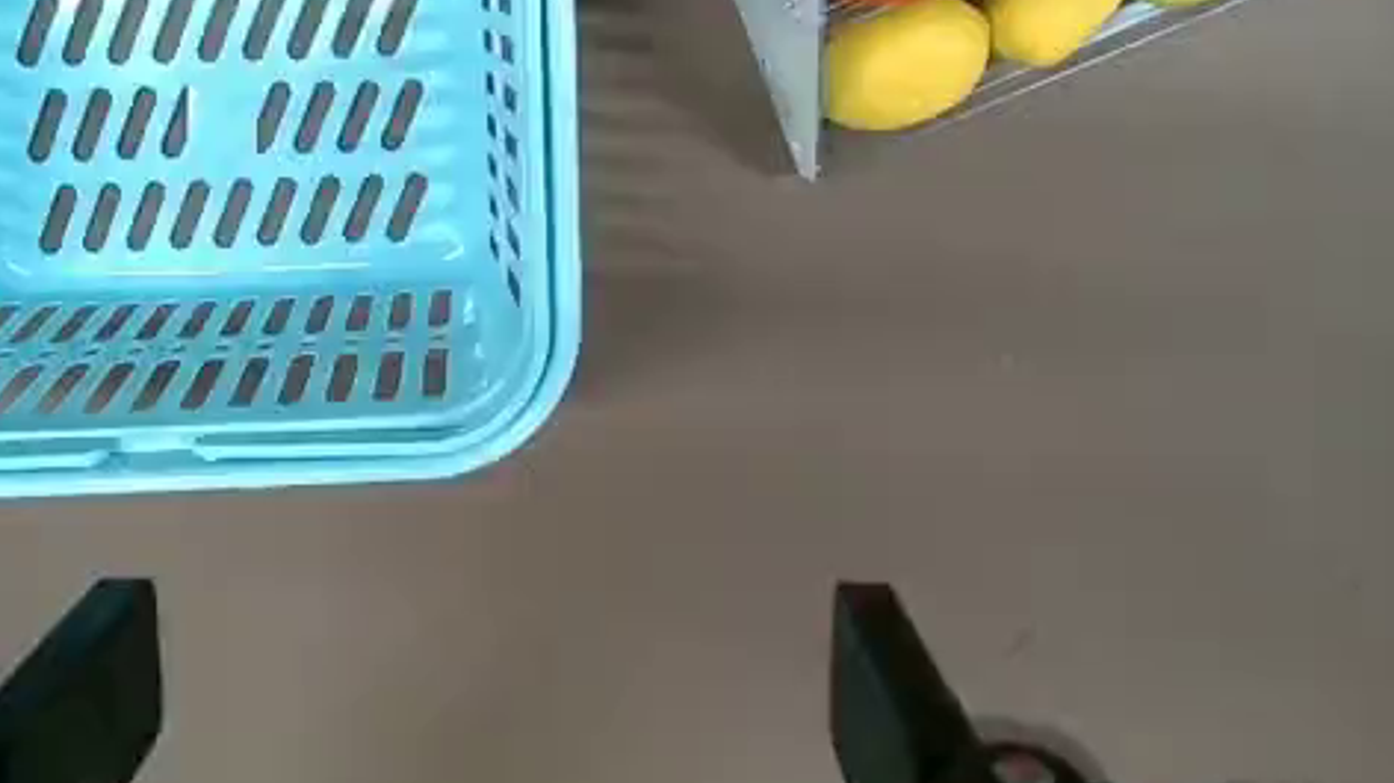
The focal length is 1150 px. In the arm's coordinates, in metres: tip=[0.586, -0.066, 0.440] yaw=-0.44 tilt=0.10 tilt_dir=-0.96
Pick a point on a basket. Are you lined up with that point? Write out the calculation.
Basket: pixel (98, 462)
Going straight down, the gripper lands at: (486, 184)
Error right in the image ≈ -0.144 m
Error up in the image ≈ -0.080 m
Image right, in the arm's axes = (cos(yaw), sin(yaw)) = (cos(-0.44), sin(-0.44)) = (0.905, -0.426)
Image up, in the arm's axes = (-sin(yaw), cos(yaw)) = (0.426, 0.905)
Move = error right * image right + error up * image up = -0.144 * (0.905, -0.426) + (-0.080) * (0.426, 0.905) = (-0.164, -0.011) m
New position = tip + move = (0.586, -0.066) + (-0.164, -0.011) = (0.422, -0.077) m
Distance to move = sqrt((-0.164)^2 + (-0.011)^2) = 0.164 m
Lined up (within 0.02 m)? 0.164 >= 0.02, so no
